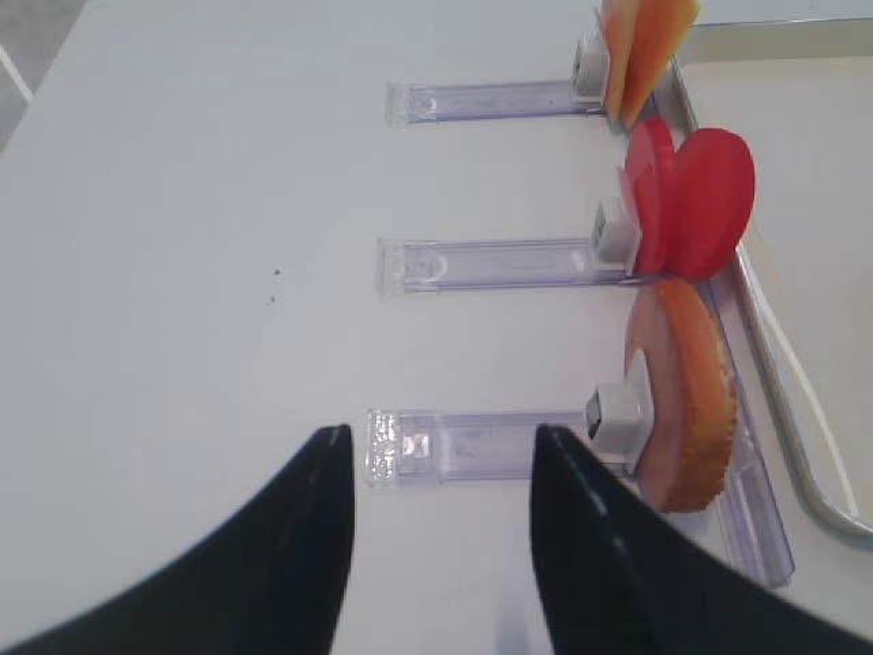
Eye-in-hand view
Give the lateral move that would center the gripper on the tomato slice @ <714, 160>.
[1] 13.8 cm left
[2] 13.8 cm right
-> 2
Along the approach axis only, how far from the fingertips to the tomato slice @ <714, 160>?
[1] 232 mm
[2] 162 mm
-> 1
